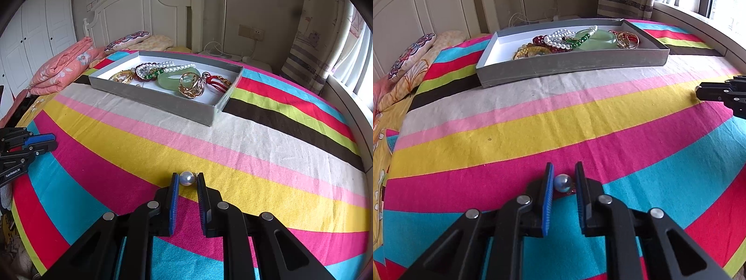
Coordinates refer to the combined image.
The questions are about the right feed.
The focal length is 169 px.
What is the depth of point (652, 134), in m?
0.150
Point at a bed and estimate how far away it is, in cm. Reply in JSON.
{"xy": [592, 121], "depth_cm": 16.3}
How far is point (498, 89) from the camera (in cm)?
20.6
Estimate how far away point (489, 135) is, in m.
0.158
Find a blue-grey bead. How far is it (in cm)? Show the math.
Pixel: (563, 182)
Endpoints: (563, 173), (563, 193)
Size in pixels = 193 - 173 = 20 px
Physical size ≈ 1.4 cm
Depth = focal length · physical size / size in pixels = 169 · 1.4 / 20 = 11.8 cm
